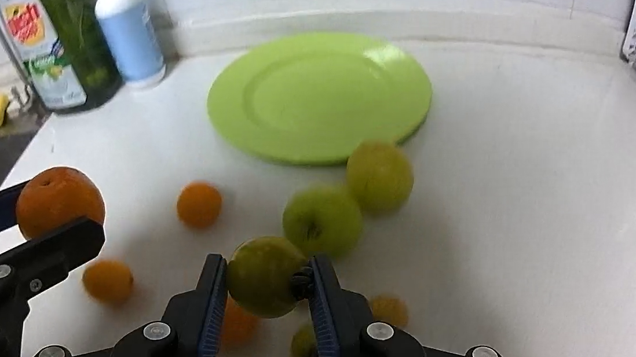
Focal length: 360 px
- Can you measure the large orange at (59, 201) to the small green fruit at (265, 276)?
[A] 12.2 centimetres [B] 8.7 centimetres [C] 6.1 centimetres [D] 17.3 centimetres
- [B] 8.7 centimetres
- 6 centimetres wide hole, the small orange at (198, 204) pass or not
[A] No [B] Yes
- [B] Yes
- In three-dimensional space, how far apart are the worktop at (551, 233) and the green plate at (320, 97)?
[A] 6.3 centimetres [B] 12.6 centimetres [C] 25.1 centimetres
- [C] 25.1 centimetres
- Which one is closer to the lens, the small green fruit or the green plate, in this image?
[A] the green plate [B] the small green fruit
- [B] the small green fruit
